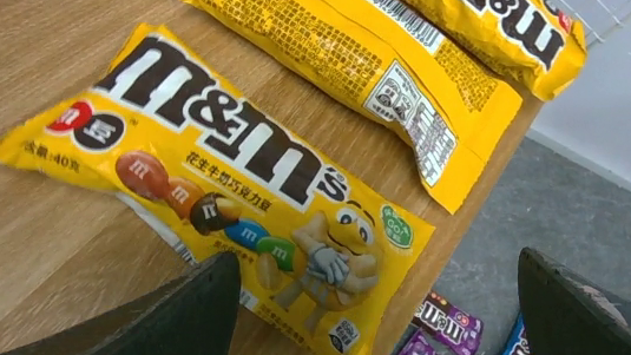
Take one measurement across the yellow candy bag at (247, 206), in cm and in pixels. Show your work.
Real span ≈ 11.8 cm
Endpoints: (77, 95), (389, 298)
Span in the image = sqrt((389 - 77)^2 + (298 - 95)^2) = 372 px
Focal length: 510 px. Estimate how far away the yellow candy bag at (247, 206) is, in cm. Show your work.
Depth = focal length * real span / span in the image = 510 * 11.8 / 372 = 16.2 cm
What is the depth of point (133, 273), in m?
0.15
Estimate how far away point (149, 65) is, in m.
0.16
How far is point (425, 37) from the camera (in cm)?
19.7
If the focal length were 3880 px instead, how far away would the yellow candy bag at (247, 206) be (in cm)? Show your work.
Depth = focal length * real span / span in the image = 3880 * 11.8 / 372 = 123.1 cm
